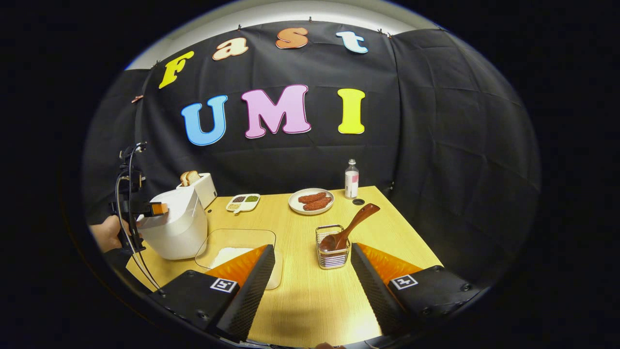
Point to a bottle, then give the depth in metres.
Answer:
(351, 179), 0.661 metres

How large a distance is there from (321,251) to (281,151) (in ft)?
2.133

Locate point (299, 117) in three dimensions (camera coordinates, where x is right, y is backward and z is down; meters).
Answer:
(-0.058, -0.775, -0.368)

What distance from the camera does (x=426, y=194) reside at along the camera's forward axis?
742 millimetres

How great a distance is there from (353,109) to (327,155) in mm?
349

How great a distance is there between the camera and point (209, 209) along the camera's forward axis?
2.207 feet

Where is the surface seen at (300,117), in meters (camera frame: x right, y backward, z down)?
(-0.055, -0.775, -0.371)

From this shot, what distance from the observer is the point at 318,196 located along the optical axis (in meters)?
0.721

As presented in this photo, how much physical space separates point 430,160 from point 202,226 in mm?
1160

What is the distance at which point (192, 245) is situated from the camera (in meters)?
0.331

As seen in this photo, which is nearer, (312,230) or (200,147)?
(312,230)

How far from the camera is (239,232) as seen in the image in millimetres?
385

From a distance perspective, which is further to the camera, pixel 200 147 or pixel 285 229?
pixel 200 147

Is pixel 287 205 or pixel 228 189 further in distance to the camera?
pixel 228 189

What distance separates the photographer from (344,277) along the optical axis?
30.7 cm

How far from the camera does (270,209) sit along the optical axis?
664 millimetres

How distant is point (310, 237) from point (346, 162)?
0.578 m

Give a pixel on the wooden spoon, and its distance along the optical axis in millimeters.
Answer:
[349, 229], 337 millimeters

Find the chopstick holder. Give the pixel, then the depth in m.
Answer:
[332, 256], 0.323 m

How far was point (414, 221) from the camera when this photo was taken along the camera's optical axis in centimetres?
82.7
